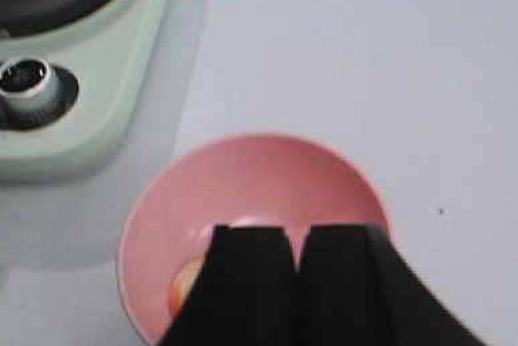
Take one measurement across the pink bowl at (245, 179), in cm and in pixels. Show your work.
Real size ≈ 12.6 cm
Edges: (118, 273), (352, 164)
Size in pixels = sqrt((352 - 118)^2 + (273 - 164)^2) = 258 px
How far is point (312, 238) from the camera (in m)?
0.11
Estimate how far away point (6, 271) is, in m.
0.38
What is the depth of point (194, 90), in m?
0.46
